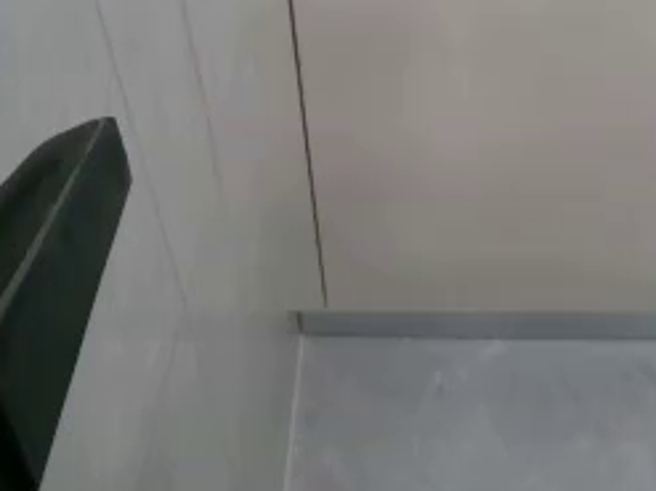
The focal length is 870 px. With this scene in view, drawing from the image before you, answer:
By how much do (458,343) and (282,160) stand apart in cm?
33.9

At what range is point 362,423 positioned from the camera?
815 millimetres

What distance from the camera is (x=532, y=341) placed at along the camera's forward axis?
859 mm

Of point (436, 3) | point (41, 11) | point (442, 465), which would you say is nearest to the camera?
point (41, 11)

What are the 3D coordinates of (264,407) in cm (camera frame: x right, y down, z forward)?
(-4.8, 12.2, 67.2)

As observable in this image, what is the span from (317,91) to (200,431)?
22.8cm

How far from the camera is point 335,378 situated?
2.777 feet

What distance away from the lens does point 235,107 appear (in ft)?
1.671

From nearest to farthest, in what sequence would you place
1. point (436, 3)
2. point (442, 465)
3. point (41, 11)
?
point (41, 11), point (436, 3), point (442, 465)

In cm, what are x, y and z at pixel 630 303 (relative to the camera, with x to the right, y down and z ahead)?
(26.2, 5.0, 73.3)

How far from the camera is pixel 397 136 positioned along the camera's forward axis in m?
0.596

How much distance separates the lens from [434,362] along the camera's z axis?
85.5 cm

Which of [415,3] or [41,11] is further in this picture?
[415,3]

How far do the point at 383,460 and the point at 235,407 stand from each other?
26.0cm

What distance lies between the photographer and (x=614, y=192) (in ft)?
2.080

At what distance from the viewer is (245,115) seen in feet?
1.748

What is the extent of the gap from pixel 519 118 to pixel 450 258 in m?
0.155

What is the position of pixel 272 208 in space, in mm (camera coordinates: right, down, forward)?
(-41, -29, 643)

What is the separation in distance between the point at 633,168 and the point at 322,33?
0.835ft

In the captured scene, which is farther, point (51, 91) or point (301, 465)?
point (301, 465)

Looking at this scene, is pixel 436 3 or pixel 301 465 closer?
pixel 436 3

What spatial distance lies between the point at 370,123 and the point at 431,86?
2.04 inches

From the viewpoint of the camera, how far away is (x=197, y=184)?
442 mm
